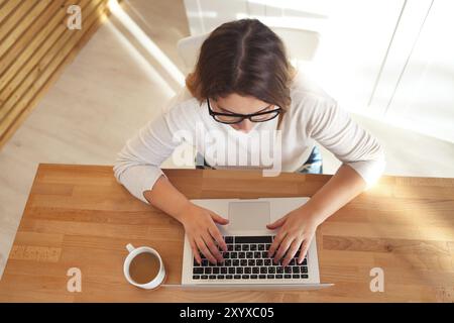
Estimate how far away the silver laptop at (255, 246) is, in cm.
91.5
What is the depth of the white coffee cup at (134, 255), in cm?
89.9
